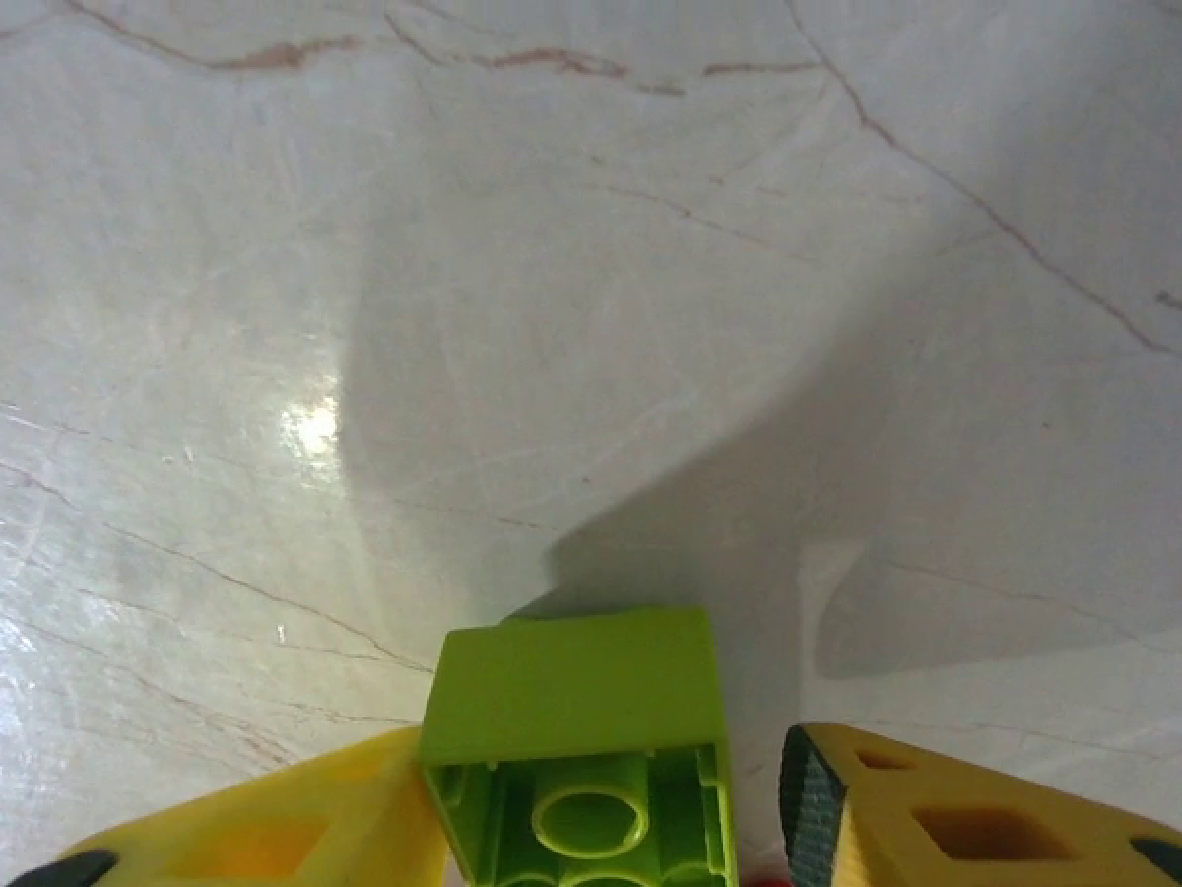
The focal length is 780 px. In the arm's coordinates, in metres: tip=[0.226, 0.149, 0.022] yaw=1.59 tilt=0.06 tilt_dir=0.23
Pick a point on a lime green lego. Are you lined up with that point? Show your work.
Lime green lego: at (572, 750)
Spot straight below the gripper: (617, 767)
Offset right in the image ~ -0.005 m
Offset up in the image ~ 0.014 m
Image right, in the arm's axes = (cos(yaw), sin(yaw)) = (cos(1.59), sin(1.59)) = (-0.019, 1.000)
Image up, in the arm's axes = (-sin(yaw), cos(yaw)) = (-1.000, -0.019)
Move = offset right * image right + offset up * image up = -0.005 * (-0.019, 1.000) + 0.014 * (-1.000, -0.019) = (-0.014, -0.005) m
Goal = tip + move = (0.226, 0.149) + (-0.014, -0.005) = (0.212, 0.144) m
Length of the move = sqrt((-0.014)**2 + (-0.005)**2) = 0.015 m
Lined up (within 0.02 m)? 0.015 < 0.02, so yes
